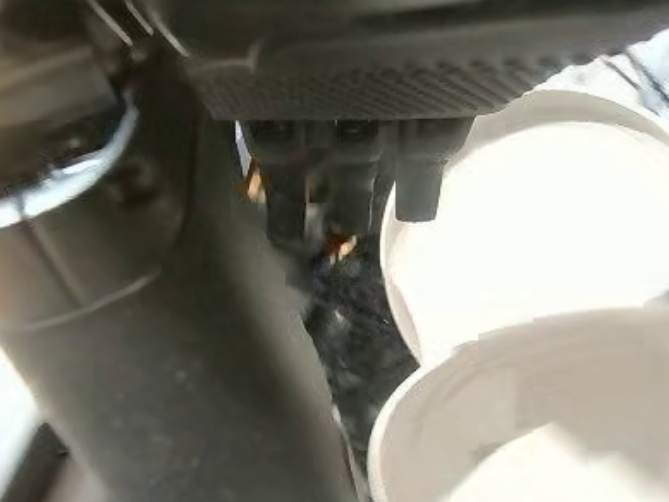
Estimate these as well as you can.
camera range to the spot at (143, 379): 6.2 cm
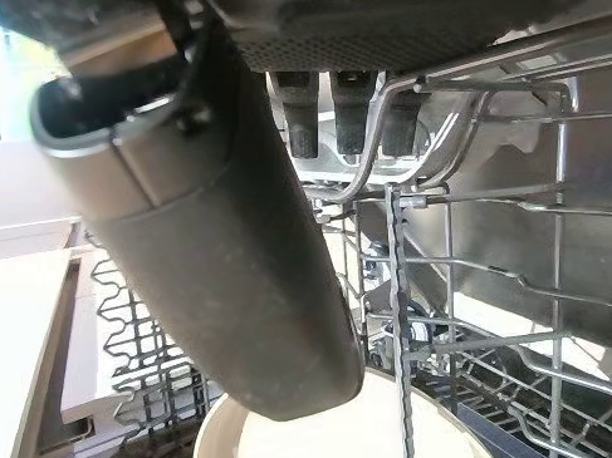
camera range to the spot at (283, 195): 6.7 cm
